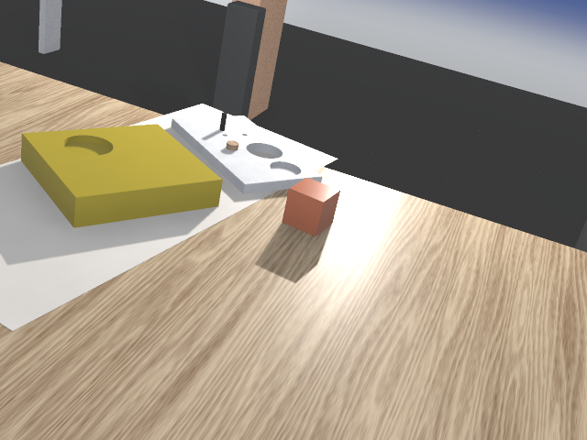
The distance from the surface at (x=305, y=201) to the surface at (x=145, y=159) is 15.8 cm.
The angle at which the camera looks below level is 27 deg.
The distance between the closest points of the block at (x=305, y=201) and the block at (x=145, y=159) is 6.3 cm.
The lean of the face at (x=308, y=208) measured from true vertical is 0 deg.
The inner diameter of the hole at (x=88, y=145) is 4.7 cm.
